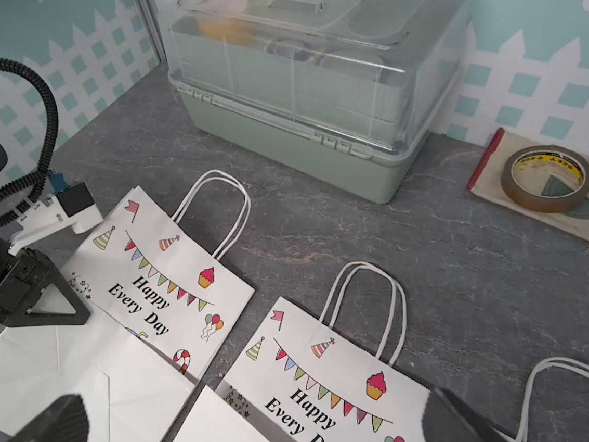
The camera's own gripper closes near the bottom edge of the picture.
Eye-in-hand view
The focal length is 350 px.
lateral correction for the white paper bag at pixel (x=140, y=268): Left.
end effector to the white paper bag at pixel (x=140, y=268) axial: 31cm.
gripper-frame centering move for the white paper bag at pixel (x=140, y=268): 15cm to the left, 16cm down.
